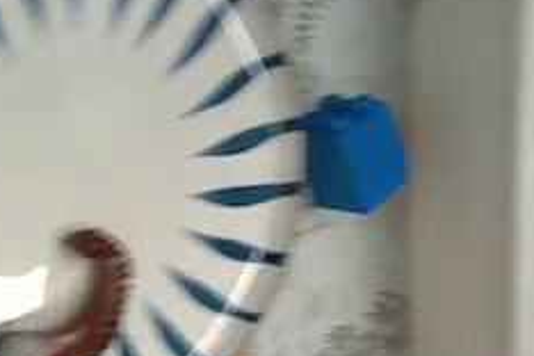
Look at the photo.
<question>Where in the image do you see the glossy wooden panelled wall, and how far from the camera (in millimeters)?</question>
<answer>Glossy wooden panelled wall not found.</answer>
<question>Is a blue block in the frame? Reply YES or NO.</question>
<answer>YES.</answer>
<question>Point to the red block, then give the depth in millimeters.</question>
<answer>Not in frame.</answer>
